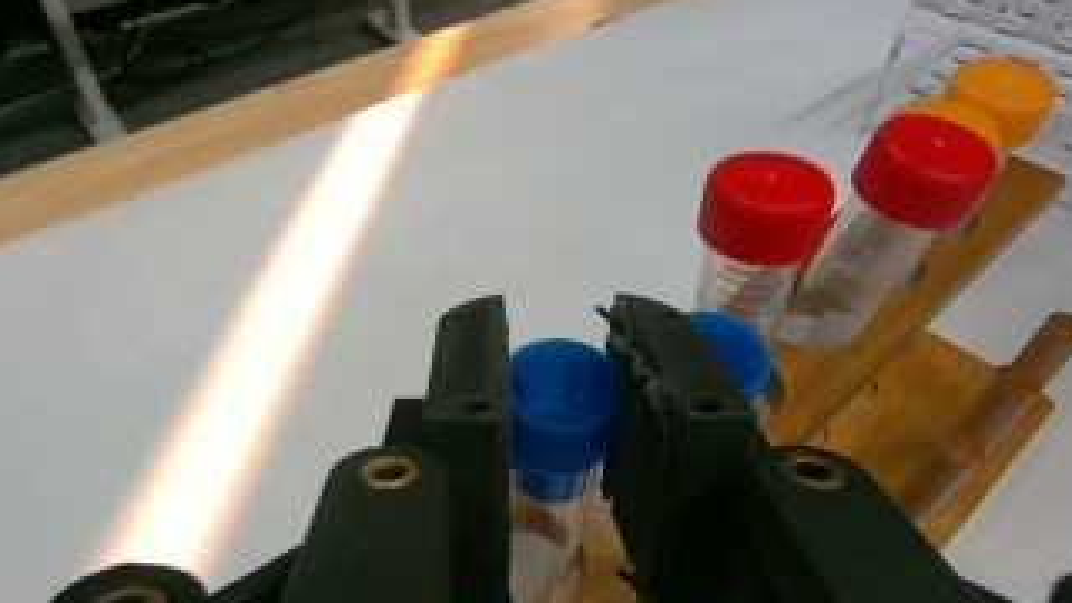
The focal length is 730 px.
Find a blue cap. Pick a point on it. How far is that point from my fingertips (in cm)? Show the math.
Where the fingertips would meet: pixel (551, 384), depth ≈ 11.4 cm
Blue cap: pixel (561, 370), depth ≈ 9.5 cm
Forward = object depth - fingertip depth = 9.5 - 11.4 = -1.9 cm
Right of the fingertips ≈ 0.0 cm
Down from the fingertips ≈ -0.3 cm
Straight-line distance = √(forward² + right² + down²) = √((-1.9)² + 0.0² + (-0.3)²) = 1.9 cm
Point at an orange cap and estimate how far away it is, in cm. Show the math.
Location: (999, 85)
Edges: (970, 65), (1039, 122)
Apparent size = √((1039 - 970)² + (122 - 65)²) = 89 px
Actual size ≈ 1.9 cm
Distance from the camera = focal length × actual size / apparent size = 730 × 1.9 / 89 = 15.6 cm
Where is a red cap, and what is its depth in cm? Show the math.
Location: (768, 199)
Edges: (703, 194), (828, 222)
Apparent size = √((828 - 703)² + (222 - 194)²) = 128 px
Actual size ≈ 2.0 cm
Distance from the camera = focal length × actual size / apparent size = 730 × 2.0 / 128 = 11.4 cm
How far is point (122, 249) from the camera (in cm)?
31.8
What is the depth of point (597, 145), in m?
0.374
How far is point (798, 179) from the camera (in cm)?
12.1
